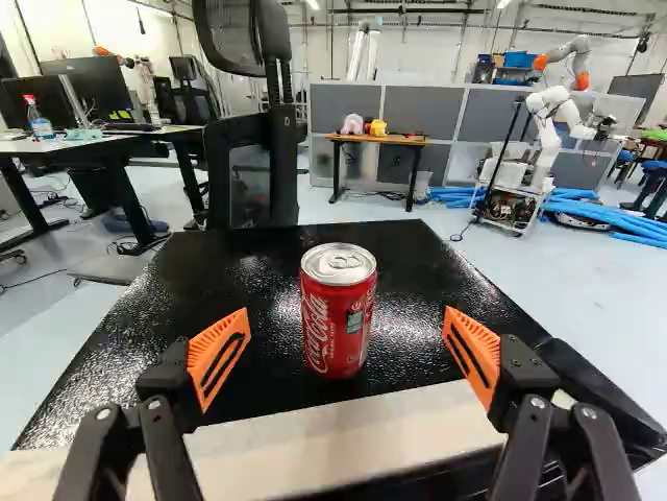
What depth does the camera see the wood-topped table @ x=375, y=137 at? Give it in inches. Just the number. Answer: 99.9
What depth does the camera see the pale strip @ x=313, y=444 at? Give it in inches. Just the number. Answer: 6.8
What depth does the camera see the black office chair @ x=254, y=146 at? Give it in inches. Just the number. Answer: 22.4
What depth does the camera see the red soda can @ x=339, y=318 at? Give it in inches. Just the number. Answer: 6.9
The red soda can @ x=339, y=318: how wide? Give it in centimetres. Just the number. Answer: 5.4
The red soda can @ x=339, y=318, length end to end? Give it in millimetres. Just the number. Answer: 115
